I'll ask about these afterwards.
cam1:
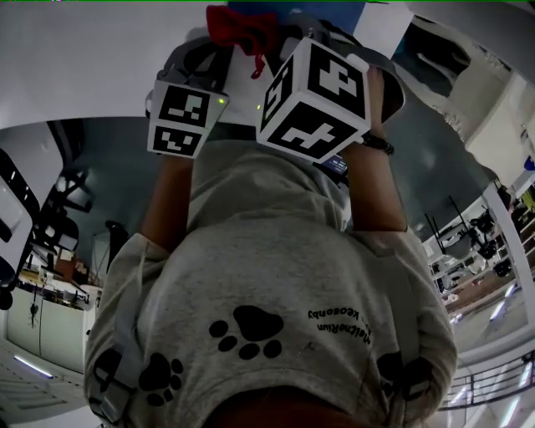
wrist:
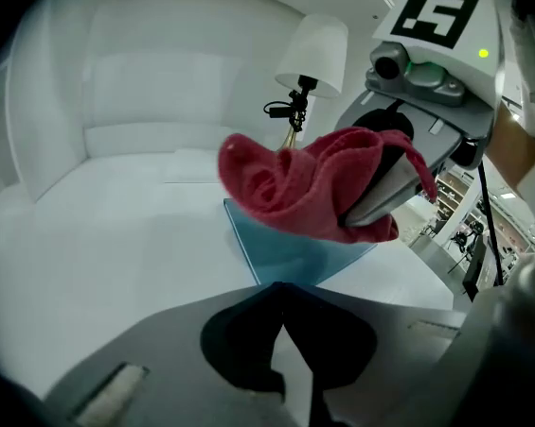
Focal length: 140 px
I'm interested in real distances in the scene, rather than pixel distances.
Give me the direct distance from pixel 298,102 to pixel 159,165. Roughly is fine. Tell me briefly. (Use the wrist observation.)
About 13 inches apart.
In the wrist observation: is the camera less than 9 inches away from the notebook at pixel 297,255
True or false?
True.
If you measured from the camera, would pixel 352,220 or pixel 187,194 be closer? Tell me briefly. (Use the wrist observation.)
Closer: pixel 352,220
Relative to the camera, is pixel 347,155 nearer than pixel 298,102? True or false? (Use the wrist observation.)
True.
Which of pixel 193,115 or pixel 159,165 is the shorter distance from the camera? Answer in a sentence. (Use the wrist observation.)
Pixel 159,165 is closer.
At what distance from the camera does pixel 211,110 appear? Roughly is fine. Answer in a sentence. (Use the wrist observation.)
That's 13 inches.
